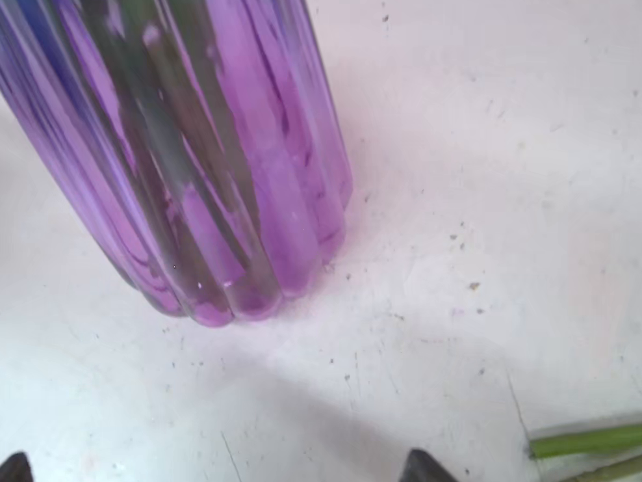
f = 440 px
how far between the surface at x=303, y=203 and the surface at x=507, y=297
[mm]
Just about 94 millimetres.
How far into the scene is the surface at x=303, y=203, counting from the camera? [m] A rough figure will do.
0.14 metres.
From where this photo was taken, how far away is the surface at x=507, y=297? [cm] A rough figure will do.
19 centimetres or so.
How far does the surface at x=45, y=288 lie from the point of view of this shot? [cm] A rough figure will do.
Close to 20 centimetres.
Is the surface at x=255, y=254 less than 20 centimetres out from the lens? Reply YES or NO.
YES
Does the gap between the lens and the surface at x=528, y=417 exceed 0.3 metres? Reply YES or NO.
NO
